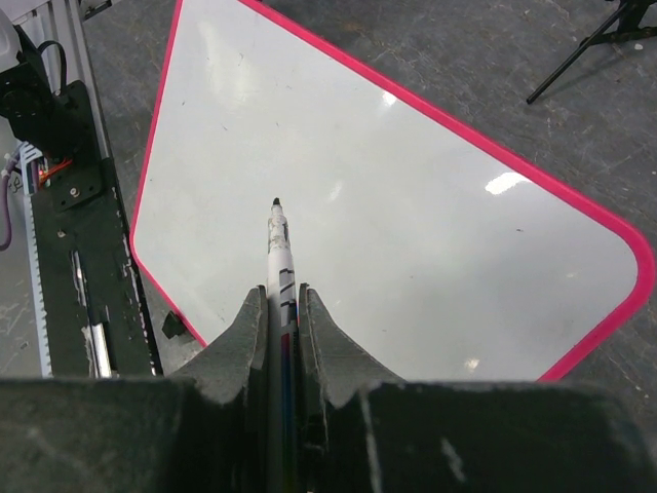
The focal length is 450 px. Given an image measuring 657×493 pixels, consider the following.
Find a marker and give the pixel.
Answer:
(279, 247)

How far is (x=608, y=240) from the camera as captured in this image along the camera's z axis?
194 millimetres

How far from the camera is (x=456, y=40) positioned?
1.620 feet

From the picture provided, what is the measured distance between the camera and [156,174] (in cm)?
38.8

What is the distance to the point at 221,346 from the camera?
9.1 cm

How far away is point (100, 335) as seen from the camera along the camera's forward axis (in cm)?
45.0

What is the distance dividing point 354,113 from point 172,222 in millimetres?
211

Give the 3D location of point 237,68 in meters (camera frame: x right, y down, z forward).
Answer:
(-0.063, -0.123, 0.303)

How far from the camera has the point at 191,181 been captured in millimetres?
361

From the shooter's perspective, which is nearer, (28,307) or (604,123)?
(604,123)

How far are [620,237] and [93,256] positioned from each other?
1.599 ft

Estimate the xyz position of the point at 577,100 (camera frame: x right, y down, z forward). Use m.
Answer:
(0.236, -0.139, 0.442)

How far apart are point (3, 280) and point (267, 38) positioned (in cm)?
44.6

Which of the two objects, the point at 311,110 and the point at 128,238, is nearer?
the point at 311,110

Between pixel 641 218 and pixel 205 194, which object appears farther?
pixel 641 218

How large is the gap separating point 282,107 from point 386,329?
155 mm

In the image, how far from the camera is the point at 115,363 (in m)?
0.437

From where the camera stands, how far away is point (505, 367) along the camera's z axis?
9.21 inches
